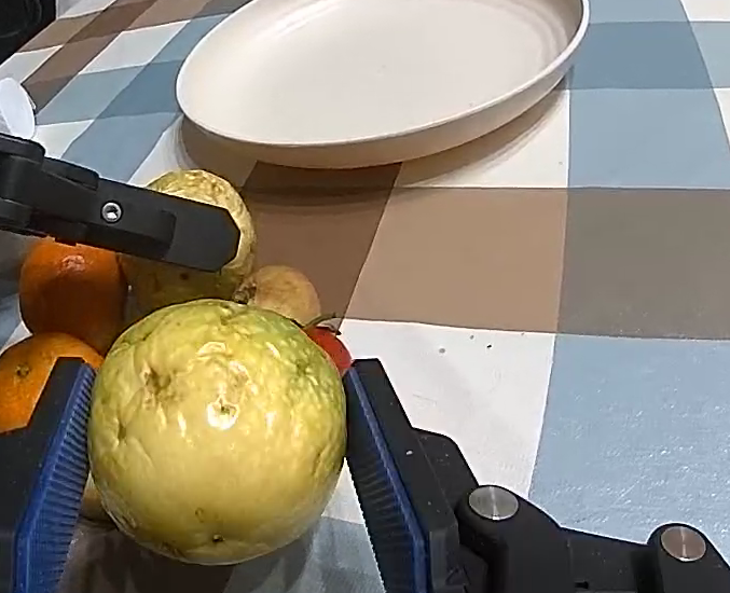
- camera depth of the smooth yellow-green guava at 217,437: 10.0 centimetres
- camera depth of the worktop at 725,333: 17.7 centimetres
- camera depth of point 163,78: 38.5 centimetres
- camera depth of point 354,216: 25.0 centimetres
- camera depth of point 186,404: 10.1 centimetres
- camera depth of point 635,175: 23.1 centimetres
